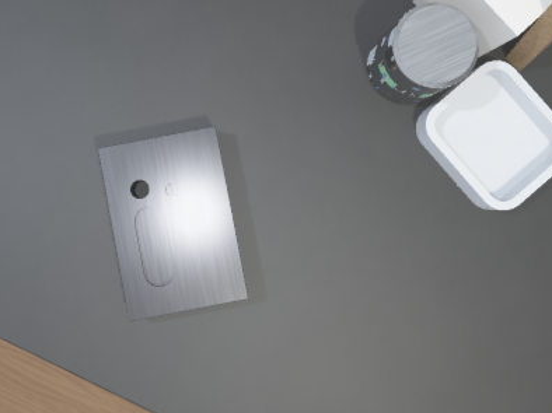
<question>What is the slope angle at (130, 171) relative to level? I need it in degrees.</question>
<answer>1</answer>
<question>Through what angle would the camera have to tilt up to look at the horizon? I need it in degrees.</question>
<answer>85</answer>
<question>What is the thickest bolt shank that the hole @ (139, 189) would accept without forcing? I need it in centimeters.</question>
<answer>2</answer>
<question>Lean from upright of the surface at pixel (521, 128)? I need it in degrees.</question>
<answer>90</answer>
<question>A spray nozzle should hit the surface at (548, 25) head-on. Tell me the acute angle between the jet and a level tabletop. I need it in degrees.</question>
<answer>0</answer>
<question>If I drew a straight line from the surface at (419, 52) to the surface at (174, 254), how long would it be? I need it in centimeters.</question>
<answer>28</answer>
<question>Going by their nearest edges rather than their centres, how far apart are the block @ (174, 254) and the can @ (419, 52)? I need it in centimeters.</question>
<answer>16</answer>
